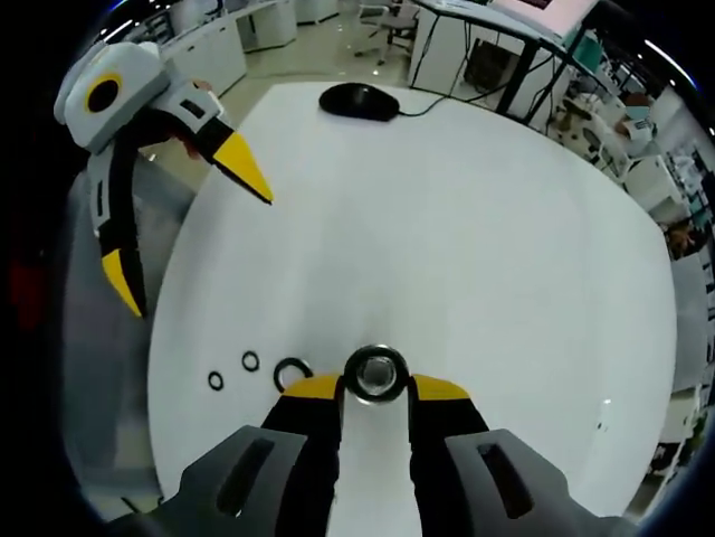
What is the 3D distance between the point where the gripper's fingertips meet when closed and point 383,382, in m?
0.008

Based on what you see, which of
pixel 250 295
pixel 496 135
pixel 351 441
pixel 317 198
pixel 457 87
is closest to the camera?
pixel 351 441

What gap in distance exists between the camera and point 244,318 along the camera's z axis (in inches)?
7.43

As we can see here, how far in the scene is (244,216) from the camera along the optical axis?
0.218 meters

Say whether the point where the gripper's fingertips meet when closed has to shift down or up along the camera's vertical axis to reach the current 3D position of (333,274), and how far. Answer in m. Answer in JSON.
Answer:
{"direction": "up", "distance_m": 0.061}

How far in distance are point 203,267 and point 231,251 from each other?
1.46 inches

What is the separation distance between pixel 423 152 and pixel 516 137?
18.9 cm

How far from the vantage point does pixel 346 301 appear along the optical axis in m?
0.196

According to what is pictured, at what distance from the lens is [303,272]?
20.3 cm

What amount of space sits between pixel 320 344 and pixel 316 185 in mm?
156

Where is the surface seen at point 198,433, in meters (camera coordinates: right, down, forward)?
(-0.168, 0.160, 0.151)

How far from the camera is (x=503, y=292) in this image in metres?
0.202

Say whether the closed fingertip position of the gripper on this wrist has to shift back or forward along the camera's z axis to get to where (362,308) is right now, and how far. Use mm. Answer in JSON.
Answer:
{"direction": "forward", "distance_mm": 70}

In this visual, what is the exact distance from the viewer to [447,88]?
131.3 cm

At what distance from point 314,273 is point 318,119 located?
0.216m

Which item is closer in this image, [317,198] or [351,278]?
[351,278]

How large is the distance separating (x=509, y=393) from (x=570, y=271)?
0.168 meters

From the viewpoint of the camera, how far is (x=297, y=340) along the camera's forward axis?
18.5 centimetres

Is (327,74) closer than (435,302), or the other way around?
(435,302)

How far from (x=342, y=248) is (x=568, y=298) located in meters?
0.263

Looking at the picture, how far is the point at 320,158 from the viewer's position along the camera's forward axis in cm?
24.1

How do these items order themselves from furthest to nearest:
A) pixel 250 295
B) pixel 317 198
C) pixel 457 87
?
pixel 457 87
pixel 317 198
pixel 250 295

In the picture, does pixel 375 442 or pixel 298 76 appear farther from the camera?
pixel 298 76

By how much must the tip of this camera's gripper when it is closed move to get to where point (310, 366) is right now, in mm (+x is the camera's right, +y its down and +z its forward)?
(-50, 14, 54)

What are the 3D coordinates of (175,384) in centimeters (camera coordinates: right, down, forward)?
(-19.5, 11.4, 16.4)

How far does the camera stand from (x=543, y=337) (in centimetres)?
18.9

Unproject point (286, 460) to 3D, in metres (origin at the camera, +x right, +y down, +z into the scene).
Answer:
(-0.020, 0.046, 0.043)
